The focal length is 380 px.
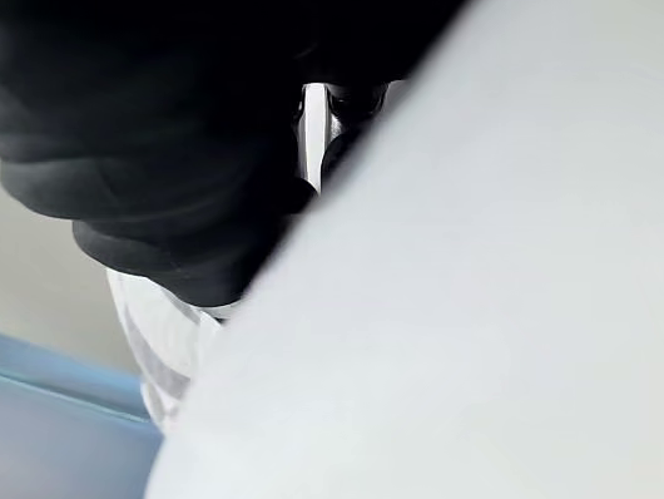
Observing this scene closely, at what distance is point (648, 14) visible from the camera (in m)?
0.083

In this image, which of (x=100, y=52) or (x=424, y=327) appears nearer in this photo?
(x=100, y=52)

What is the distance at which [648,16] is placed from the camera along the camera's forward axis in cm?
8.3

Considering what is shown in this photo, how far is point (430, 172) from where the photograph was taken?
0.102 metres

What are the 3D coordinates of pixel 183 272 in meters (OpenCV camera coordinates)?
(-0.028, 0.004, 0.069)

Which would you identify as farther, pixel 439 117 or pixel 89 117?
pixel 439 117

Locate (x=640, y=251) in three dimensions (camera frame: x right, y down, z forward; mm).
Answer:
(81, 1, 107)

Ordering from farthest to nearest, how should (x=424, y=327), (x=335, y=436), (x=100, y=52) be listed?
(x=424, y=327) > (x=335, y=436) > (x=100, y=52)

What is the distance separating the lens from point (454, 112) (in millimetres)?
101

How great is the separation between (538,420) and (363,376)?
39 mm

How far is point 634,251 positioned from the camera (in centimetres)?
10.8

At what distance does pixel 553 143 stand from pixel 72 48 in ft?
0.399

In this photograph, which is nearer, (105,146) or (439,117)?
(105,146)

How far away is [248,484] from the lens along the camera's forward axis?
3.23 inches

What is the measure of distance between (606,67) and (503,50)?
2.2 cm

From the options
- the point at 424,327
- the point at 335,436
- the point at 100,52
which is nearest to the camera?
the point at 100,52

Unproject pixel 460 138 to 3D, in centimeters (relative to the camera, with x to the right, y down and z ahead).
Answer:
(3.1, -2.7, 9.9)

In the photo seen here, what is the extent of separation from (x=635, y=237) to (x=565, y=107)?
45 millimetres

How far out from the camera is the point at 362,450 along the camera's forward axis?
0.220 ft

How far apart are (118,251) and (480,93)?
0.294ft

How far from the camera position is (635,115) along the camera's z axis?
8.3 cm

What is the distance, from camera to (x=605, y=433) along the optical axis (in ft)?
0.231
